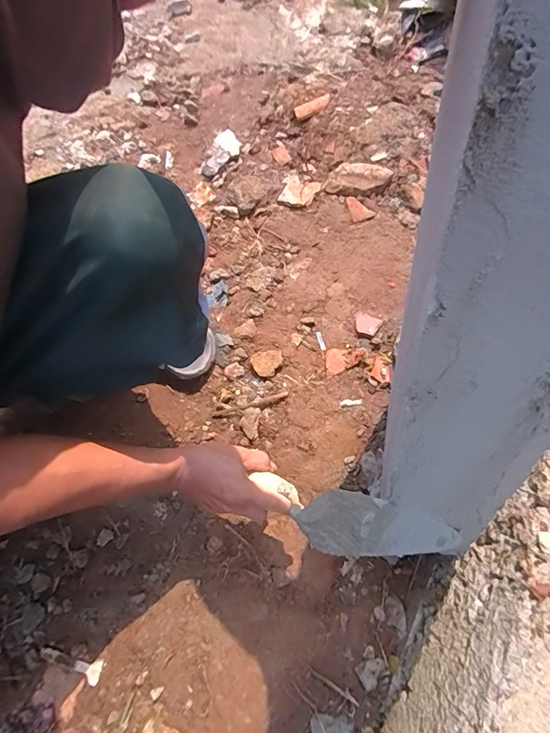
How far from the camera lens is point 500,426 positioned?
0.879ft

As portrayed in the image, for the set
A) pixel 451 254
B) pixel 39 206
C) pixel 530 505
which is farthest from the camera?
pixel 530 505

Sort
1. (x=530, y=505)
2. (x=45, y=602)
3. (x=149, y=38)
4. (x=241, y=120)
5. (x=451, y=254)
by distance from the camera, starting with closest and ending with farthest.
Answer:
(x=451, y=254), (x=530, y=505), (x=45, y=602), (x=241, y=120), (x=149, y=38)

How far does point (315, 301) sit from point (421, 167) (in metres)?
0.33

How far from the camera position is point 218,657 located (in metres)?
0.45

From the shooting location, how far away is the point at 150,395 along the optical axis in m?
0.62

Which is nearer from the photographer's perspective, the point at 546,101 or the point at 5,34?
the point at 546,101

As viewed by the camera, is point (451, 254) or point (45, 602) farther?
point (45, 602)

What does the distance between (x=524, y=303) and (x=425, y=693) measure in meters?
0.42

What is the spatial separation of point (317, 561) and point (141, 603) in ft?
0.75

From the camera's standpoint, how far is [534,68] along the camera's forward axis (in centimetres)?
13.3

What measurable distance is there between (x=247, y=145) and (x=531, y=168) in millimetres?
803

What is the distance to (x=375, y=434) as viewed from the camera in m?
0.58

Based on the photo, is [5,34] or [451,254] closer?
[451,254]

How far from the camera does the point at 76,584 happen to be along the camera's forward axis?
1.672 ft

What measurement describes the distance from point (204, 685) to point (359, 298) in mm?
567

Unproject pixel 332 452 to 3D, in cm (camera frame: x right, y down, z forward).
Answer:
(8.1, 12.2, 55.4)

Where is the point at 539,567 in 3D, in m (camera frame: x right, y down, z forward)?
(0.253, 0.192, 0.374)

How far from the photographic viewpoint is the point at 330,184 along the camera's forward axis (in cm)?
72.8

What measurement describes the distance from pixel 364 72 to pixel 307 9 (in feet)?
1.31

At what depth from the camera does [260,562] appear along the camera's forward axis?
19.78 inches

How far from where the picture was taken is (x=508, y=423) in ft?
0.86

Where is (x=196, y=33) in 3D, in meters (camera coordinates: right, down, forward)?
(-0.214, -0.904, 1.061)
